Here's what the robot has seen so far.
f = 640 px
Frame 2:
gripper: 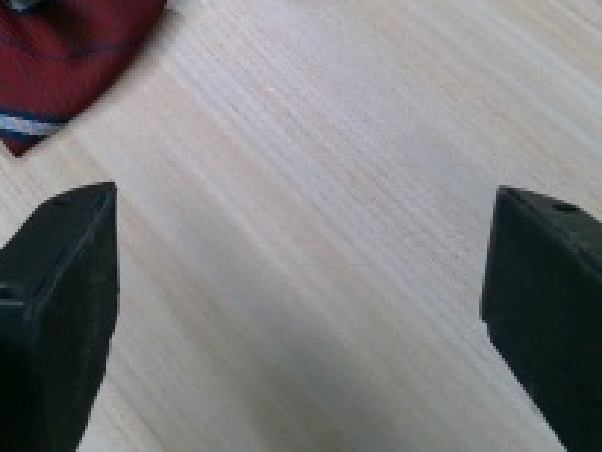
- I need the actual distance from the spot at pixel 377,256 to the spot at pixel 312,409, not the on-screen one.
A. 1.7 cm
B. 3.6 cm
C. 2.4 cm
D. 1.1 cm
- B. 3.6 cm
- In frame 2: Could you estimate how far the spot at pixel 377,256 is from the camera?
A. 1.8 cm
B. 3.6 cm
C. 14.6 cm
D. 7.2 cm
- C. 14.6 cm
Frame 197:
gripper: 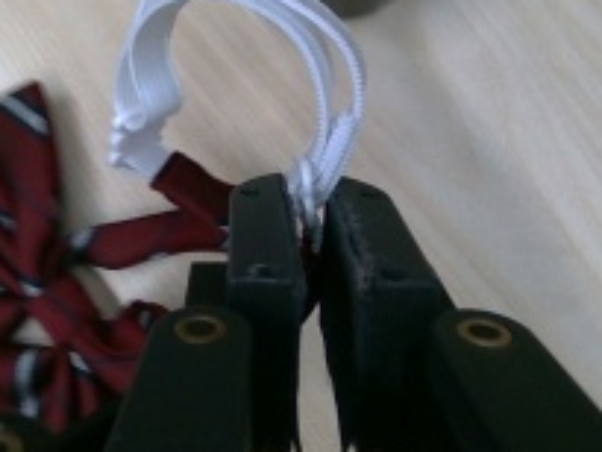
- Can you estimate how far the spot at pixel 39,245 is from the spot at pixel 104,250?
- 1.9 cm
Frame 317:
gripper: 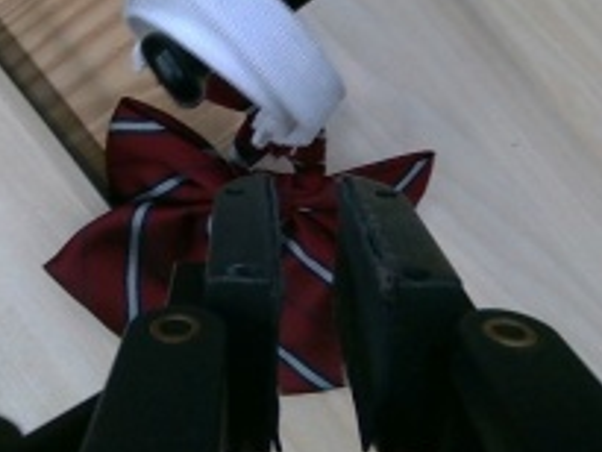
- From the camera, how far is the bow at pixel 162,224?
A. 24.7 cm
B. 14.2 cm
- A. 24.7 cm
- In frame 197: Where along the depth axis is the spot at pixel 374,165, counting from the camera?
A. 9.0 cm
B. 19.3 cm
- B. 19.3 cm
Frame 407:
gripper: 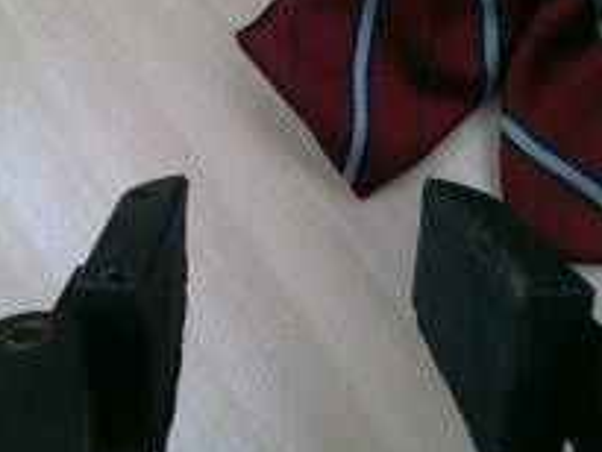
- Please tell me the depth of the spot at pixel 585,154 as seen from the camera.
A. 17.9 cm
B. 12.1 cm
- A. 17.9 cm
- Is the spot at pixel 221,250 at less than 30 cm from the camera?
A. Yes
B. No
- A. Yes
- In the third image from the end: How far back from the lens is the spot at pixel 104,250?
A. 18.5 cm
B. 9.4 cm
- A. 18.5 cm
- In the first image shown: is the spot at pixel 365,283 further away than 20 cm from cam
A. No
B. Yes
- A. No
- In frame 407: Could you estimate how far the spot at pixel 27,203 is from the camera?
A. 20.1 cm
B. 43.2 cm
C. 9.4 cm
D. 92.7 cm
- A. 20.1 cm
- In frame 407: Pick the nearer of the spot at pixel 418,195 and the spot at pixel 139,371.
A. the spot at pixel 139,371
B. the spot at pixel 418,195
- A. the spot at pixel 139,371
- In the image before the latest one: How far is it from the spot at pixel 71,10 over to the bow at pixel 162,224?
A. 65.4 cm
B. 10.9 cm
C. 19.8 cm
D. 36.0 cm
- B. 10.9 cm
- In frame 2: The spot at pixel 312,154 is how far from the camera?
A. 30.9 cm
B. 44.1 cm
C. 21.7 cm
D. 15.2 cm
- D. 15.2 cm
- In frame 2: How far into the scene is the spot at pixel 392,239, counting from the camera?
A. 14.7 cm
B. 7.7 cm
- A. 14.7 cm
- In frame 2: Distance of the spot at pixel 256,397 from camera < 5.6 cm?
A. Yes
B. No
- B. No
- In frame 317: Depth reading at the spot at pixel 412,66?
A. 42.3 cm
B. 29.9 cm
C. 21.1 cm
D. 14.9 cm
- B. 29.9 cm
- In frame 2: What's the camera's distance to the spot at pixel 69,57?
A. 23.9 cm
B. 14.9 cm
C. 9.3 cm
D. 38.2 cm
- B. 14.9 cm
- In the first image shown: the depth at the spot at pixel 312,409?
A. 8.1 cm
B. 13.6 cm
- B. 13.6 cm
